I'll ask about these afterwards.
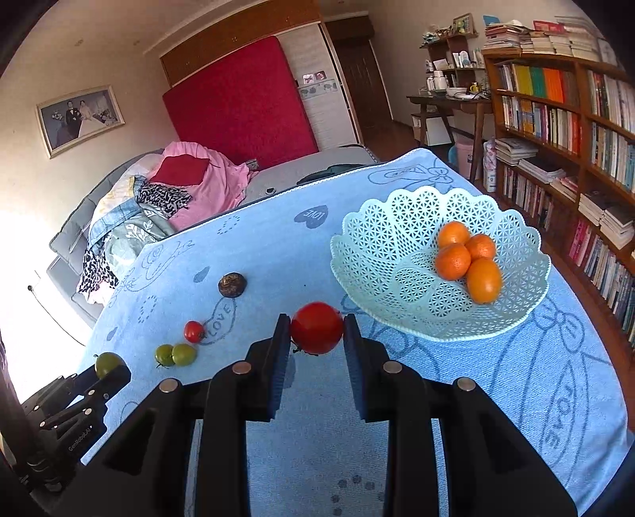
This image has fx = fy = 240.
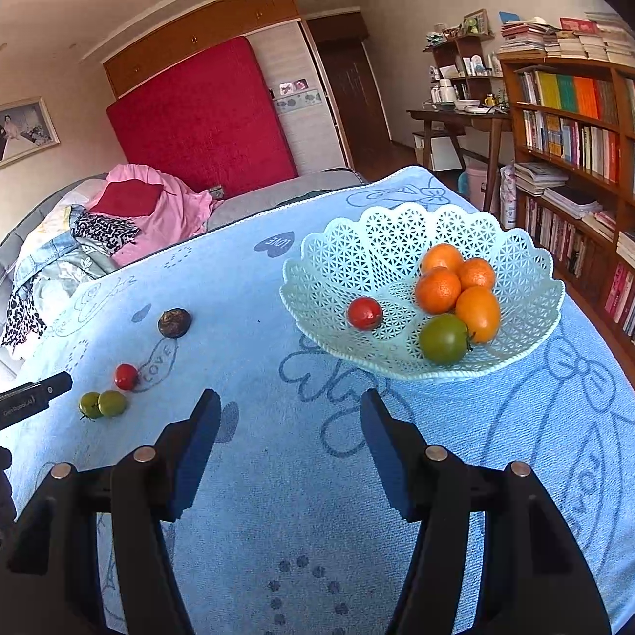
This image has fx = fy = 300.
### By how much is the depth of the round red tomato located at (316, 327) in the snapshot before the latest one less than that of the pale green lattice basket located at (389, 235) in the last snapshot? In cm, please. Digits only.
17.0

